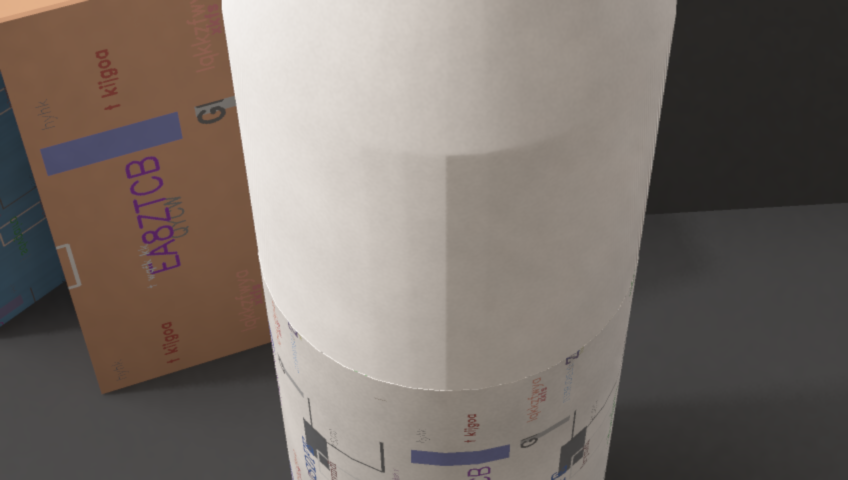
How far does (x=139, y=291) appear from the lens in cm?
49.7

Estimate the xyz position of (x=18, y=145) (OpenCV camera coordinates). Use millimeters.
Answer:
(-126, -29, 502)

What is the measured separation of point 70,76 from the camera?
420 mm

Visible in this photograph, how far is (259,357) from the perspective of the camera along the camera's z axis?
1.771 feet

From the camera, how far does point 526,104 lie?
285 mm

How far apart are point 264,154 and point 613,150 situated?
6.8 centimetres

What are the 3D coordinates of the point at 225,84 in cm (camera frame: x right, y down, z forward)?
(-5.4, -4.3, 44.3)

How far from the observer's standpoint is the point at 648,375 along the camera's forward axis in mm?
534

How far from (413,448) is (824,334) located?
22.2cm

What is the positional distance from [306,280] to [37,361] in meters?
0.231

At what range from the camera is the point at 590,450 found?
0.402 m

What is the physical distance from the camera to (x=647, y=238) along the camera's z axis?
56.9cm

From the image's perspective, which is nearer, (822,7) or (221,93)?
(221,93)

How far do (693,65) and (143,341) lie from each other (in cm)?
19.6

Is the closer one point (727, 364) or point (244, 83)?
point (244, 83)

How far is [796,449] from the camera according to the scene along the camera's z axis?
0.516m

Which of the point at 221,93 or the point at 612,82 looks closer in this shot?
the point at 612,82

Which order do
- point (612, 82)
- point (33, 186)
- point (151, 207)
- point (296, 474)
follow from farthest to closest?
1. point (33, 186)
2. point (151, 207)
3. point (296, 474)
4. point (612, 82)

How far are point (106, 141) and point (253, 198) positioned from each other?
0.374 feet

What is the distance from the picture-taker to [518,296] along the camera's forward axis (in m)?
0.324

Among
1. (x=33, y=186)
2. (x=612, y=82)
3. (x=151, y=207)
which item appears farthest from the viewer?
(x=33, y=186)

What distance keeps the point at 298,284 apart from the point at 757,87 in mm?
237

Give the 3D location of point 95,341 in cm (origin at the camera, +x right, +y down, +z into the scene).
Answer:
(-10.3, 3.2, 50.8)
